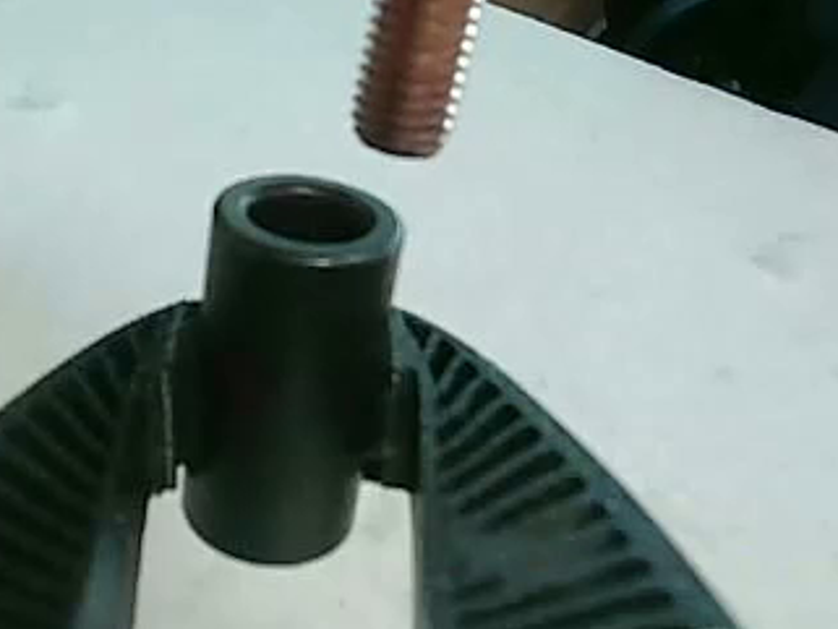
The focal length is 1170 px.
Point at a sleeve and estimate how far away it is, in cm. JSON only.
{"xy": [298, 298], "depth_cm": 11.8}
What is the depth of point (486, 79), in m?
0.469
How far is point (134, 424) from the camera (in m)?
0.111
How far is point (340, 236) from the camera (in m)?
0.133
